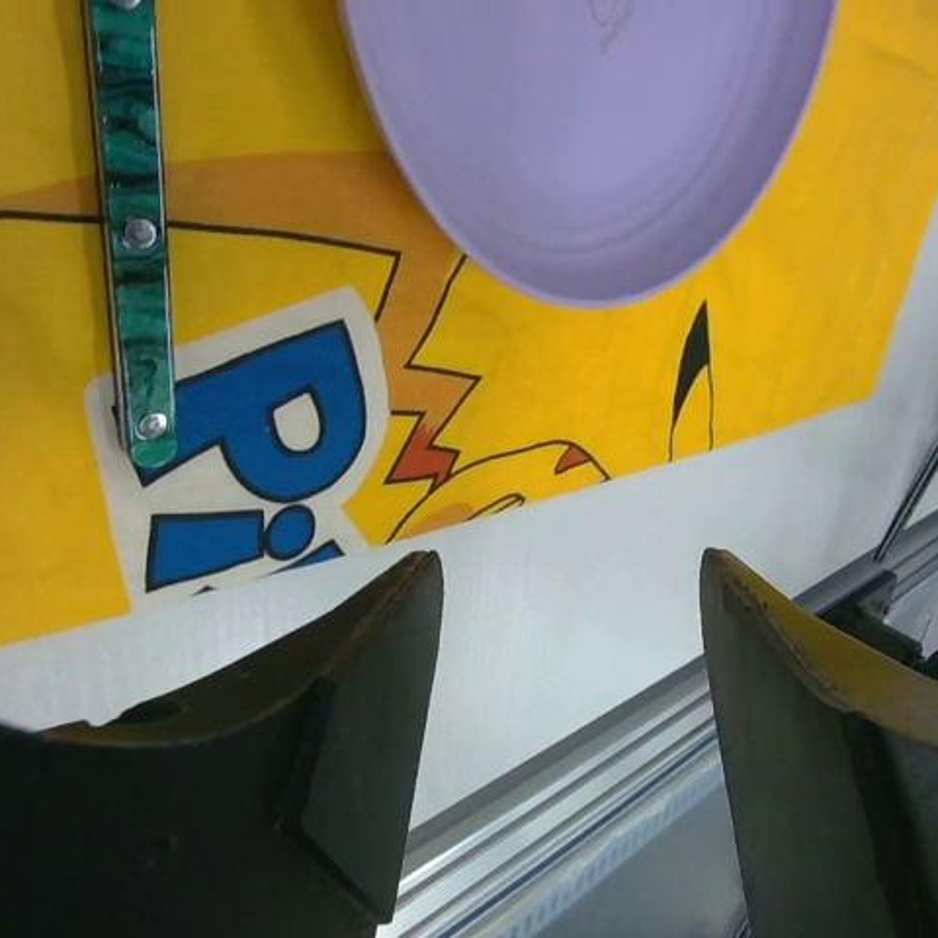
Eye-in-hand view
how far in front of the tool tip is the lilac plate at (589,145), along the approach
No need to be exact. 16 centimetres.
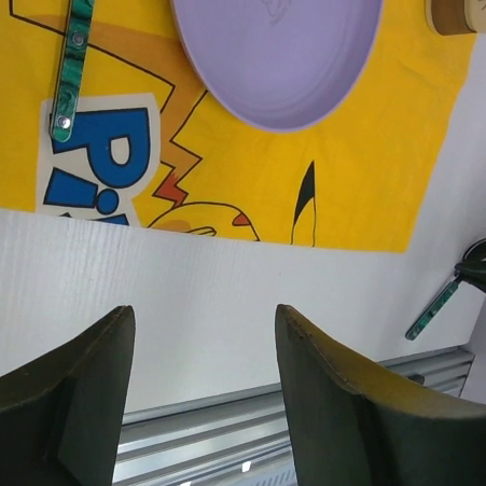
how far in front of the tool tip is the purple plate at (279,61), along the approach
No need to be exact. 24 centimetres.
